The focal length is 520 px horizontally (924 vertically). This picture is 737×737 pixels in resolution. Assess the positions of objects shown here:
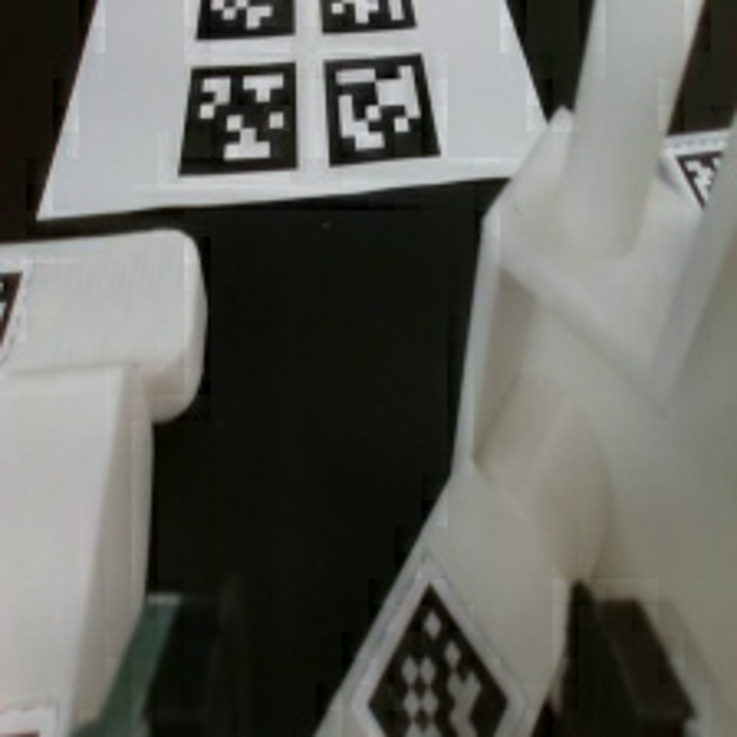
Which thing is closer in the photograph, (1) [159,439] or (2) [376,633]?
(2) [376,633]

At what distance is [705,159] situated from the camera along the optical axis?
17.5 centimetres

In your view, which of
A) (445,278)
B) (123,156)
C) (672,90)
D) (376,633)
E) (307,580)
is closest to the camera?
(672,90)

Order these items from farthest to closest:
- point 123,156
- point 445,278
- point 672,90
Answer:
point 123,156, point 445,278, point 672,90

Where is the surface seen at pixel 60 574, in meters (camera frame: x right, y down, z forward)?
(-0.066, 0.025, 0.111)

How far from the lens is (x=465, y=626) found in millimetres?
107

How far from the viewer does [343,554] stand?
0.15 m

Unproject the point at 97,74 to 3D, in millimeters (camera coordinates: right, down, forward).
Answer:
(-128, -75, 242)

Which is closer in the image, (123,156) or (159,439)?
(159,439)

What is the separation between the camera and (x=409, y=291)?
193mm

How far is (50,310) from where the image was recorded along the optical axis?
0.500 feet

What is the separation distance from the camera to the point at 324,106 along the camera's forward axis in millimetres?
237

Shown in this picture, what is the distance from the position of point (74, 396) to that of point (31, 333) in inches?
1.27

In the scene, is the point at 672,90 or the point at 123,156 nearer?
the point at 672,90

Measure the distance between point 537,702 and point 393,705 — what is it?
0.03 metres

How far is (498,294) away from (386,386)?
0.08 m

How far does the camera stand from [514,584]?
0.11 meters

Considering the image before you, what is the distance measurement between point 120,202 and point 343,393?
10.5 cm

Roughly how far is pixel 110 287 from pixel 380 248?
0.307 feet

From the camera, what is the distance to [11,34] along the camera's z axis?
25.4 centimetres

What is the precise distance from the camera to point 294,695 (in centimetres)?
13.3

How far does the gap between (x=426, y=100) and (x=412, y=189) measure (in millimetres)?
39

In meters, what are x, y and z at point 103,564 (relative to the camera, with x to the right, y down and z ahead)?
(-0.060, 0.025, 0.117)
